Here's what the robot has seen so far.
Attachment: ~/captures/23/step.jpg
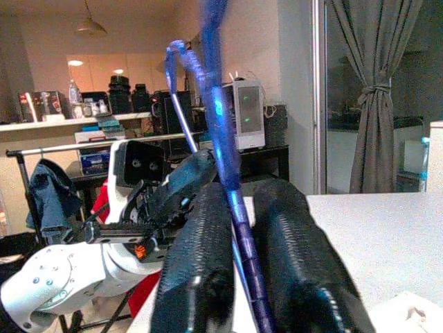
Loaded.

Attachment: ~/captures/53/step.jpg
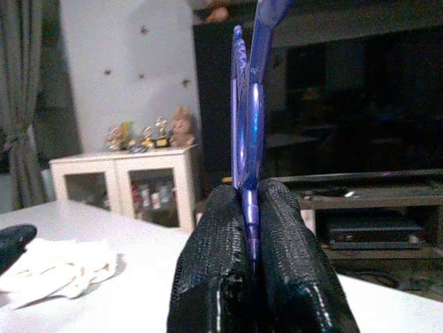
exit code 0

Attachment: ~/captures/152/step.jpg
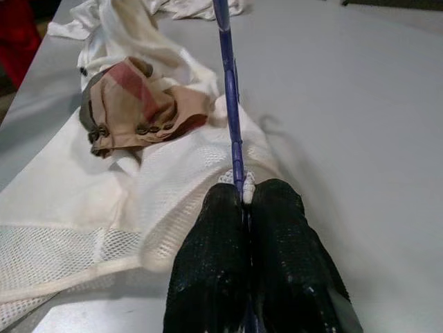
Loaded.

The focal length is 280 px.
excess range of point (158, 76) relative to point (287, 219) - 24 cm
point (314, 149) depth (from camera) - 29 cm
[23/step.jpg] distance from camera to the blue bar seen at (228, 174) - 8 cm
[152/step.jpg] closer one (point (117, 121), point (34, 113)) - Point (117, 121)
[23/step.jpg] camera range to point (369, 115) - 142 cm
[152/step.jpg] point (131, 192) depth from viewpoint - 24 cm
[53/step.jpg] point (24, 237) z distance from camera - 26 cm
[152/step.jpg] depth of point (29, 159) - 31 cm
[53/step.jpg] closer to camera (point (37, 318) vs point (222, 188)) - Point (222, 188)
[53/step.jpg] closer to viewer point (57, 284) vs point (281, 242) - Point (281, 242)
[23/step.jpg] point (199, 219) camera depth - 7 cm
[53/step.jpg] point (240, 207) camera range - 8 cm
